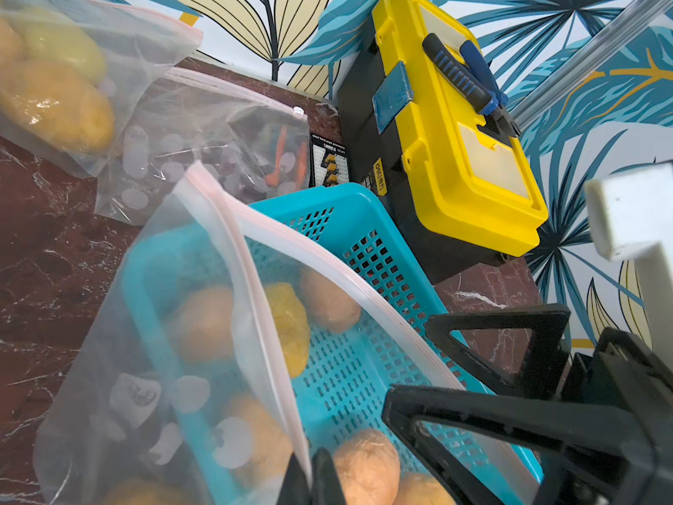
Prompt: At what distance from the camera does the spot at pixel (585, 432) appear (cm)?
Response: 11.0 centimeters

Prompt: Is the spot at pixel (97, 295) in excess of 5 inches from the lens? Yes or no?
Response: yes

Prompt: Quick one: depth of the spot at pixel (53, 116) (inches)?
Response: 11.0 inches

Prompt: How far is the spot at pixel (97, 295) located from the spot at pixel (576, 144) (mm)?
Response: 835 millimeters

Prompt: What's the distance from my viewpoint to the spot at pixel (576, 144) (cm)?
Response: 71.9 centimeters

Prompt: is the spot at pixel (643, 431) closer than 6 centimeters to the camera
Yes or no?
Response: no

